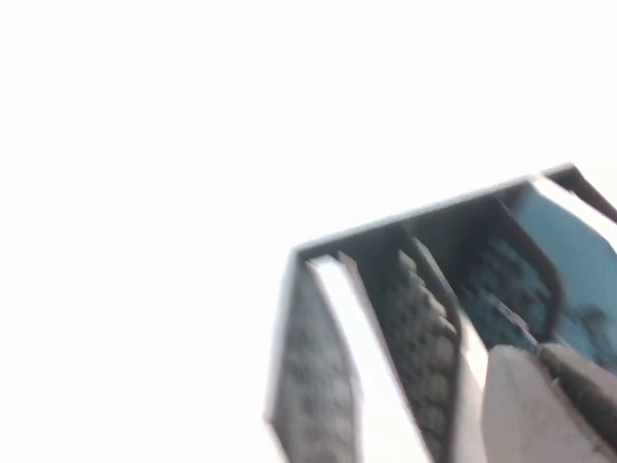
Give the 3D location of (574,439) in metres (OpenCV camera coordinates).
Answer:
(0.034, 0.026, 0.075)

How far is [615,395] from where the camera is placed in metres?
0.088

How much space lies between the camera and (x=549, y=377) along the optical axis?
0.095 metres

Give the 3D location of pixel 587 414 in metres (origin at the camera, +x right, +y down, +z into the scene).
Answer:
(0.041, 0.026, 0.086)

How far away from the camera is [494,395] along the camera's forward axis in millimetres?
108

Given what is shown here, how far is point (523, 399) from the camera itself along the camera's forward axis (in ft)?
0.293

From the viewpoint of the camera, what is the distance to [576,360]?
104mm

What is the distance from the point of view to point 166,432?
0.561 meters

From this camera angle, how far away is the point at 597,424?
84 millimetres

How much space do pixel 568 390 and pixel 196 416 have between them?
1.680 ft

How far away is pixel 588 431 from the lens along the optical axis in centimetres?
7.8

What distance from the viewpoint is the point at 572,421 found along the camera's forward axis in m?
0.080

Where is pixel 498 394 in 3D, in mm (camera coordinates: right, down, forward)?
(34, 28, 104)
